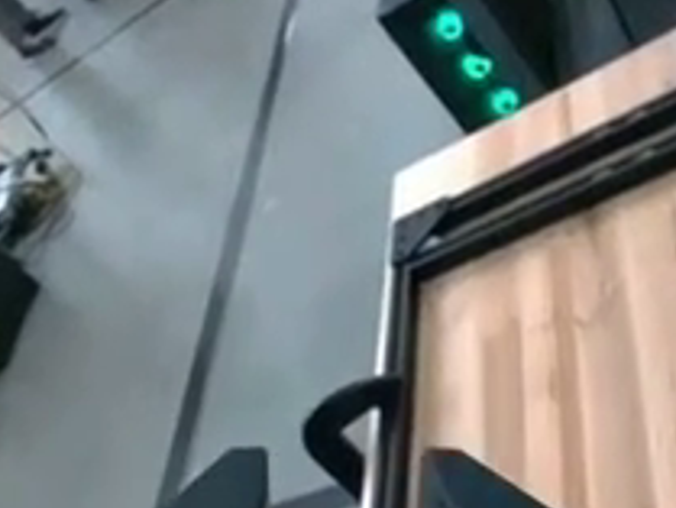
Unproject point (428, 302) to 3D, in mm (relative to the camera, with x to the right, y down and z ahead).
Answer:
(79, 45, 955)

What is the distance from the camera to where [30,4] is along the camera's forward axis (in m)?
6.367

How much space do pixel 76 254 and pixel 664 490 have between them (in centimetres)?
378.1

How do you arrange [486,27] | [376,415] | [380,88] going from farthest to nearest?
1. [380,88]
2. [486,27]
3. [376,415]

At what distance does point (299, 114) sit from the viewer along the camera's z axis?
3777mm

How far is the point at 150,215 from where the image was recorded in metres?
4.010

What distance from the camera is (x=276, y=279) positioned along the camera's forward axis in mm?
3058

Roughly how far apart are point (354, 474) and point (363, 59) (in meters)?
3.015

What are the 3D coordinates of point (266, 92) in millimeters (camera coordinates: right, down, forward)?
(-288, -626, 4136)

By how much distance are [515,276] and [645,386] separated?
0.192 meters

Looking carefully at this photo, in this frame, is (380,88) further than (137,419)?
Yes

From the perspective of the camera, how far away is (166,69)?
5060mm

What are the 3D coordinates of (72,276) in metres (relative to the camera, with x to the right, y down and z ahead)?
(-1.048, 0.091, 4.060)

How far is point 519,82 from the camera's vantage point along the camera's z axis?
2.371 metres

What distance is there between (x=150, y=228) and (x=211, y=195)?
0.331 metres

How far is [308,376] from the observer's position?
103.45 inches

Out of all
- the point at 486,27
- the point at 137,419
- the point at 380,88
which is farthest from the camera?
the point at 380,88

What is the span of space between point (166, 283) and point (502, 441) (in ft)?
9.183

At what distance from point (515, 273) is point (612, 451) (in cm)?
22.7

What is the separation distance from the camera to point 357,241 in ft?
9.598

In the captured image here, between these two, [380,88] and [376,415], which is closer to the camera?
[376,415]

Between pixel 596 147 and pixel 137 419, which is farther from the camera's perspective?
pixel 137 419

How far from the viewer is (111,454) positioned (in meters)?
2.965
